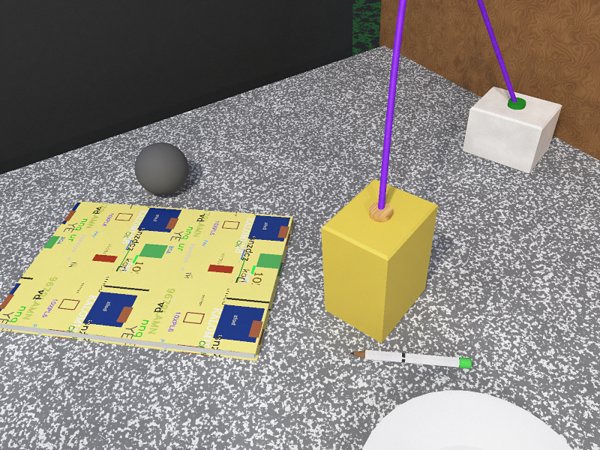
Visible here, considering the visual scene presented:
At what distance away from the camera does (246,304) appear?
0.449 m

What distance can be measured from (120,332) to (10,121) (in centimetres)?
44.7

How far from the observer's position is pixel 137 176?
560 millimetres

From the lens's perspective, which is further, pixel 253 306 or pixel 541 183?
pixel 541 183

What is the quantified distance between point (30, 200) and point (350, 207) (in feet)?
1.323

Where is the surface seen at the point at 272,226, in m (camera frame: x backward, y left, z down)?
(-0.521, 0.028, 0.002)

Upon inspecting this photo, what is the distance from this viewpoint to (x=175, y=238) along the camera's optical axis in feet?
1.695

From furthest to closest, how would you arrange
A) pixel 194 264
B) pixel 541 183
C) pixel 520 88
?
pixel 520 88 > pixel 541 183 > pixel 194 264

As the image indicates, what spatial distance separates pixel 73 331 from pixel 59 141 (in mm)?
429

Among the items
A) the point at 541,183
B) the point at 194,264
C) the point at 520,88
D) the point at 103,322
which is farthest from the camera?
the point at 520,88

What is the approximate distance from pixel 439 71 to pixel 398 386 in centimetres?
51.5

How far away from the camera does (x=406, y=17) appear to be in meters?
0.768

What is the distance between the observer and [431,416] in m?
0.363

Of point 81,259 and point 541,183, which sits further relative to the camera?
point 541,183

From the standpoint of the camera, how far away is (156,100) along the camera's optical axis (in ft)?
2.673

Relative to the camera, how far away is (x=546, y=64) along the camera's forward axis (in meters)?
0.596

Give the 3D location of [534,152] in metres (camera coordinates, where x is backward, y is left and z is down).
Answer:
(-0.554, -0.251, -0.078)

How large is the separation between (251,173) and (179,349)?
24.5cm

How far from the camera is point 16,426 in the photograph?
1.284 ft

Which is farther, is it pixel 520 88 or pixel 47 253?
pixel 520 88

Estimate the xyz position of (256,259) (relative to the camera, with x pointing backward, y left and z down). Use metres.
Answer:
(-0.489, 0.041, 0.032)

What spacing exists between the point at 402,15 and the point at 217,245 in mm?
269

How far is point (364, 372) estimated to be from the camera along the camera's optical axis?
1.334 feet
